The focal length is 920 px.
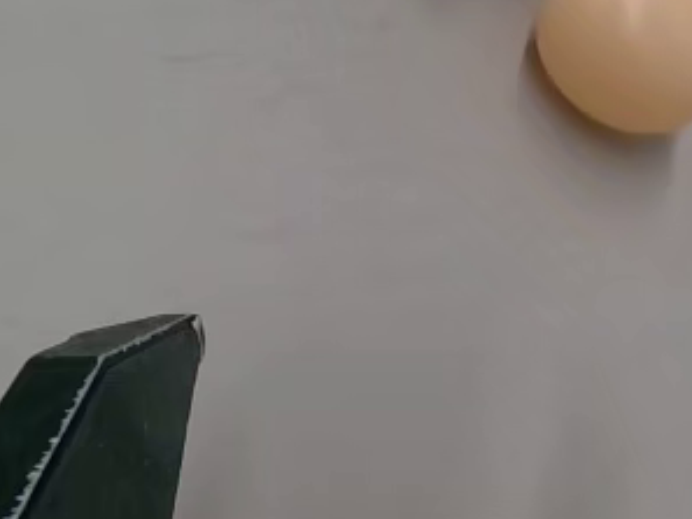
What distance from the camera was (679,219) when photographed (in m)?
0.21

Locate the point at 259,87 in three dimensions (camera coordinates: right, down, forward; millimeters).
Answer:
(-18, -36, 198)

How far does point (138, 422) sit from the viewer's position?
0.08m

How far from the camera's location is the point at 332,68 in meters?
0.20

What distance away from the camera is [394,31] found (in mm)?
213

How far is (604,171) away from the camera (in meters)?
0.21

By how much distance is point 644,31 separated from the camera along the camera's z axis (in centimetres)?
20.1

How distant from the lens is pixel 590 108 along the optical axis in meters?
0.21

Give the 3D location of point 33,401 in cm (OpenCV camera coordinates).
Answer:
(-2.3, 1.1, 7.1)

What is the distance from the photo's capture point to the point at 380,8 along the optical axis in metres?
0.21

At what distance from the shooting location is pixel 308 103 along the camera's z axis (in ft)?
0.66

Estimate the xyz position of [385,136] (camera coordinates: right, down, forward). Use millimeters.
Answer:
(9, -27, 203)
